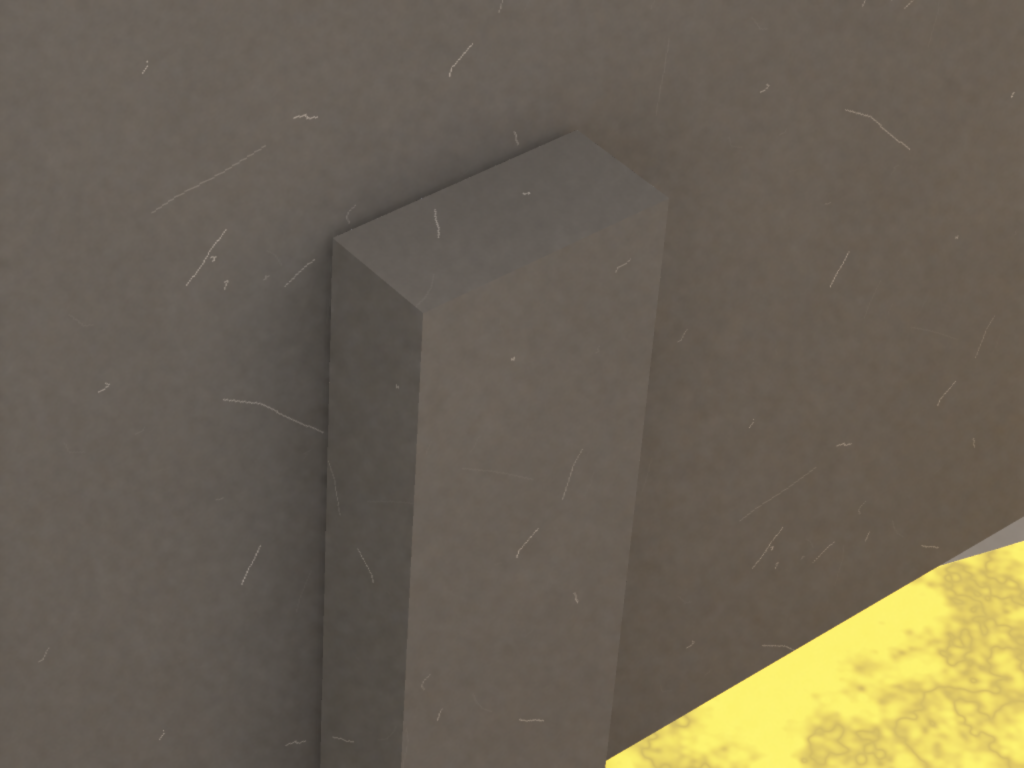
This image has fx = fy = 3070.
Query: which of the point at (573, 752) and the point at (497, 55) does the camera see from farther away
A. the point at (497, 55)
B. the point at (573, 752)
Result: B
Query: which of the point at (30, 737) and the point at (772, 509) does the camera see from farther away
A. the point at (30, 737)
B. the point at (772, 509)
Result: B
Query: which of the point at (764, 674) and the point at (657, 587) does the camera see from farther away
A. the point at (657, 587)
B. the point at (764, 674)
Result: B
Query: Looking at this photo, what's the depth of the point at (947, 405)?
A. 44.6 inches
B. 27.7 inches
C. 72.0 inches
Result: B
